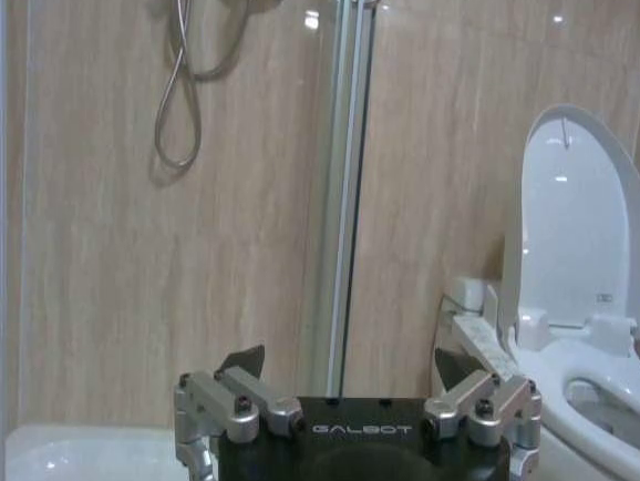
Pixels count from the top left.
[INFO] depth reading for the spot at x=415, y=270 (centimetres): 112.4
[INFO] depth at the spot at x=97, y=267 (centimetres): 99.2
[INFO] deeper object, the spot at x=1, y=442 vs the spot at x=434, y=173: spot at x=434, y=173
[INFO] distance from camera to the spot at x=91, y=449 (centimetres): 95.6
